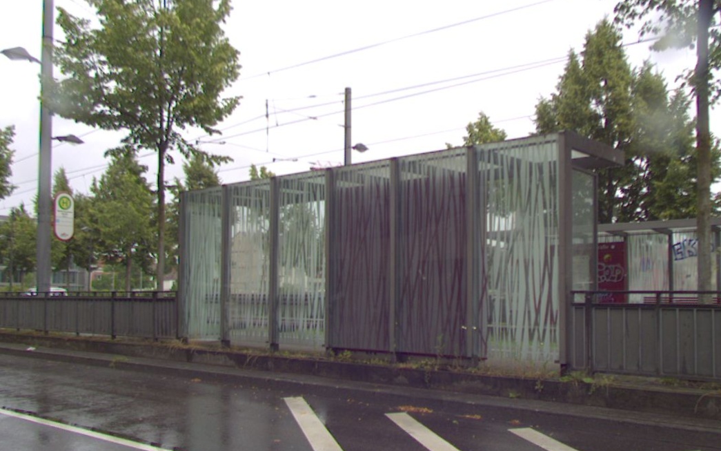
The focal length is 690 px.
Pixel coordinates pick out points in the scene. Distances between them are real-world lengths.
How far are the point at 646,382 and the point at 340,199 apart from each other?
479 centimetres

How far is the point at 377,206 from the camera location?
31.6ft

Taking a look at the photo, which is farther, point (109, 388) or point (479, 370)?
point (109, 388)

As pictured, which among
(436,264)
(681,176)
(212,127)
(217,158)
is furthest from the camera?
(681,176)

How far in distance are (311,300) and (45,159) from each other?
9925 mm

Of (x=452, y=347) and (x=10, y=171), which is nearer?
(x=452, y=347)

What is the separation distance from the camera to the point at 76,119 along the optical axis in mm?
12583

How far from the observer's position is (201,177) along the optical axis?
50.3m

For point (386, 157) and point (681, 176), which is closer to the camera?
point (386, 157)

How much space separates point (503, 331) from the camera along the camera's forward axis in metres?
8.08

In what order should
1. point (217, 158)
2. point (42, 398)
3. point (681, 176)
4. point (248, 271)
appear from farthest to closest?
point (681, 176)
point (42, 398)
point (217, 158)
point (248, 271)

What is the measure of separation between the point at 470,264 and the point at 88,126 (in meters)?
8.39

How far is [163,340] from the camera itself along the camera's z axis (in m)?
12.5

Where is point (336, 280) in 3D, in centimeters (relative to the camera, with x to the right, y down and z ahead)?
(-34, 77, 990)

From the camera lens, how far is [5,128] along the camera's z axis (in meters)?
19.9

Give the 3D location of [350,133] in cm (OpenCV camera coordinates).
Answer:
(-36, -332, 2598)

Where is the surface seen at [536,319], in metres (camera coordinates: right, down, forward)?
(2.03, 1.05, 7.85)

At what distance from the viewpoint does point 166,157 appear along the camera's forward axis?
532 inches

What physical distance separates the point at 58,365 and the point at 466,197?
8882 millimetres

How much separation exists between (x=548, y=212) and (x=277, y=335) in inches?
182

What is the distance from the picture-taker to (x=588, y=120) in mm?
30197

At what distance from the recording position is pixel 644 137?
108ft

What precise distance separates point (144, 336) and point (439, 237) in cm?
666
